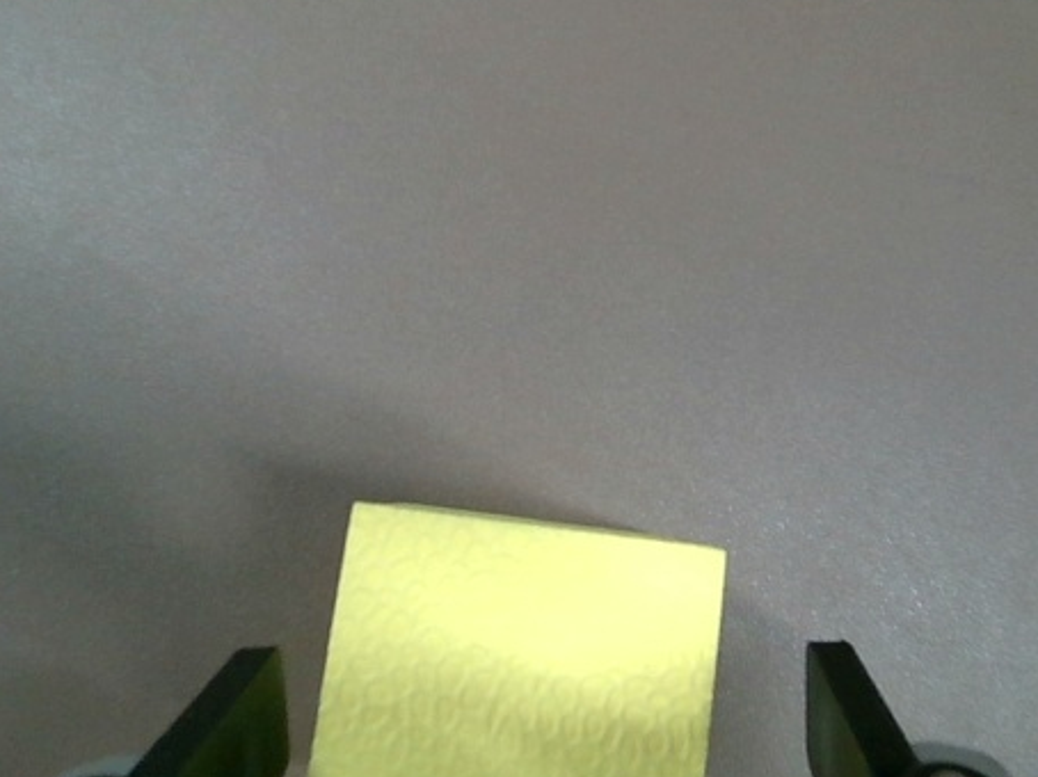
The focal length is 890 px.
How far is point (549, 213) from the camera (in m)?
0.214
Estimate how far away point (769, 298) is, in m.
0.215
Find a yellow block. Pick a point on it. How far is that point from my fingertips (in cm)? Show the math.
Where the fingertips would meet: at (548, 657), depth ≈ 16.4 cm
Yellow block: at (517, 686), depth ≈ 13.4 cm
Ahead = object depth - fingertip depth = 13.4 - 16.4 = -3.0 cm
Right of the fingertips ≈ -0.3 cm
Down from the fingertips ≈ -0.6 cm
Straight-line distance = sqrt(ahead^2 + right^2 + down^2) = sqrt((-3.0)^2 + (-0.3)^2 + (-0.6)^2) = 3.1 cm
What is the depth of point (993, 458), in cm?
21.4
